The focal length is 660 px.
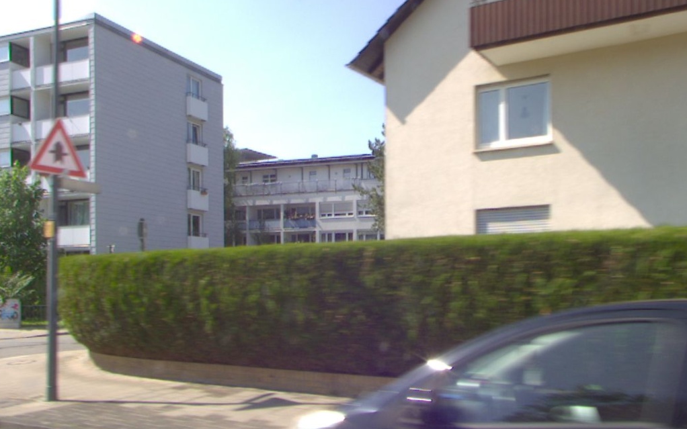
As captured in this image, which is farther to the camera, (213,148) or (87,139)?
(213,148)

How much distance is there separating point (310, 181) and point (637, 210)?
2243 inches

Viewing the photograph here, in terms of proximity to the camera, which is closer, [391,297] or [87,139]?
[391,297]

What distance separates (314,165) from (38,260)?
43058mm

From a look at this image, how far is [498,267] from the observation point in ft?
23.1

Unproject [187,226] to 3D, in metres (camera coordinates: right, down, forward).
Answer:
(-9.21, 0.74, 39.61)

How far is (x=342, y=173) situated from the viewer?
68200mm

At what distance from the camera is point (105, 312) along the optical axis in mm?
10683

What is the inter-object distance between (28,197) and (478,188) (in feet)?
68.6

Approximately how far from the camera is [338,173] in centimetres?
6837

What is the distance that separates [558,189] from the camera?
14347mm

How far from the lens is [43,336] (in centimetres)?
2141

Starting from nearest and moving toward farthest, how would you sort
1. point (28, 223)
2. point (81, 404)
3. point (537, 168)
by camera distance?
point (81, 404)
point (537, 168)
point (28, 223)

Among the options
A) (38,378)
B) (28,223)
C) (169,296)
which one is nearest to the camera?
(169,296)

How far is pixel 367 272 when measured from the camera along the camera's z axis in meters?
7.92

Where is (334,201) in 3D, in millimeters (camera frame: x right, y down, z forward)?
(-844, -1229, 66550)

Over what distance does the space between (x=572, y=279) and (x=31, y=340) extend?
56.0 ft

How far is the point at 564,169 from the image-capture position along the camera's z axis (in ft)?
47.0

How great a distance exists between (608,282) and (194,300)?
18.7 feet

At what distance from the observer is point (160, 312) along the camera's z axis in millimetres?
9906

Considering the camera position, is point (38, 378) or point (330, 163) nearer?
point (38, 378)

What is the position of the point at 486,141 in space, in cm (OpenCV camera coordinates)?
(343, -166, 1591)

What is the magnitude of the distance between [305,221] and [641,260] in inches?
2434
